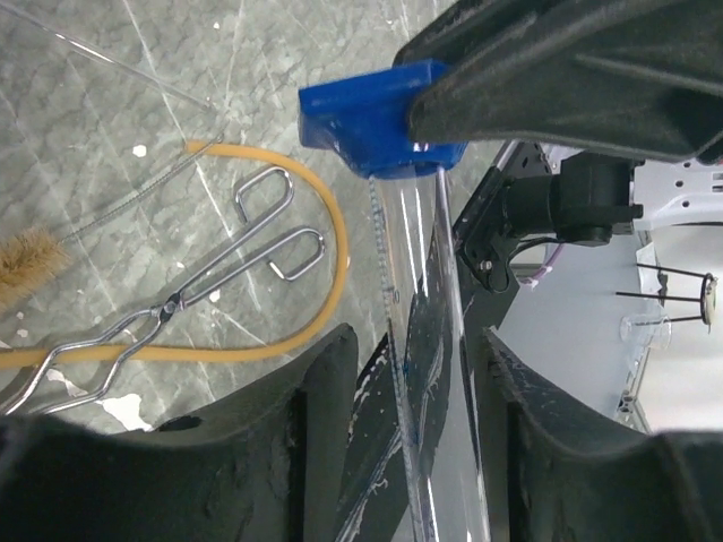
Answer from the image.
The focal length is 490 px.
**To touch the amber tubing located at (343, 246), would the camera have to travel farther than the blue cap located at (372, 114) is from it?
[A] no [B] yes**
B

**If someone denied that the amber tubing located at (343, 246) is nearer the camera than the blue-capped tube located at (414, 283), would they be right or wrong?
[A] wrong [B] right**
B

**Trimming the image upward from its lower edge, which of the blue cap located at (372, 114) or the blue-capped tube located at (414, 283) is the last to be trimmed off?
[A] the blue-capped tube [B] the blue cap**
B

